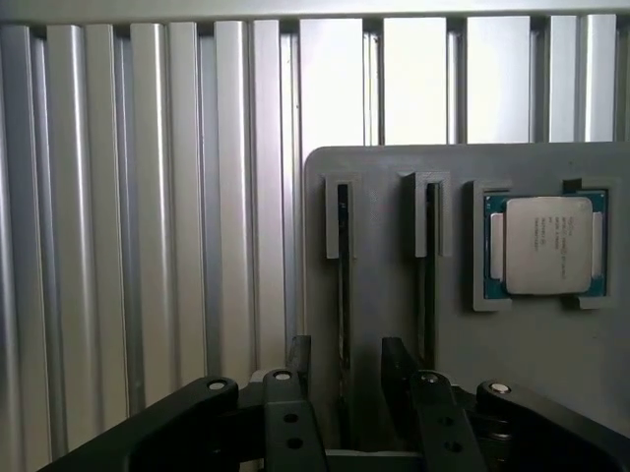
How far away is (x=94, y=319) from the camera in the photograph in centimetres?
19.2

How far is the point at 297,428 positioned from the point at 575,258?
14.7 cm

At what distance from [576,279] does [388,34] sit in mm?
141

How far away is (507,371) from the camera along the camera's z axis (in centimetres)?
18.2

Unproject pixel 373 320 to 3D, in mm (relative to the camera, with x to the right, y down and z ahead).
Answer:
(28, 37, 182)

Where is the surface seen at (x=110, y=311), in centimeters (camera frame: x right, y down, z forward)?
(-10.1, 3.5, 19.1)

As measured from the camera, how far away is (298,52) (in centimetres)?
18.6

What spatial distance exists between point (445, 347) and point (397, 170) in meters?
0.086

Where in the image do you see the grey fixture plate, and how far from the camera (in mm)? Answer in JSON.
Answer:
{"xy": [394, 324], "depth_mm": 182}

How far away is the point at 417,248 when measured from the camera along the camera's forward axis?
15.9 cm

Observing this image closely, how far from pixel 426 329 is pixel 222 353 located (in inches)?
3.90

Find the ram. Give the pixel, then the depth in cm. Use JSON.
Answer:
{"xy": [342, 255], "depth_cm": 16.6}

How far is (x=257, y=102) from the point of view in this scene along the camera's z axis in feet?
0.614

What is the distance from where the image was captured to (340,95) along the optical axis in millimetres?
186

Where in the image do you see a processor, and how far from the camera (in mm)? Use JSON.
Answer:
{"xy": [546, 244], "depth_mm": 165}

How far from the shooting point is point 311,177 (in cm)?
18.1

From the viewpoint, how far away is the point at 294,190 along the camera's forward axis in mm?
189

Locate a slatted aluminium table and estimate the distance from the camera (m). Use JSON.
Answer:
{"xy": [149, 246], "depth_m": 0.190}
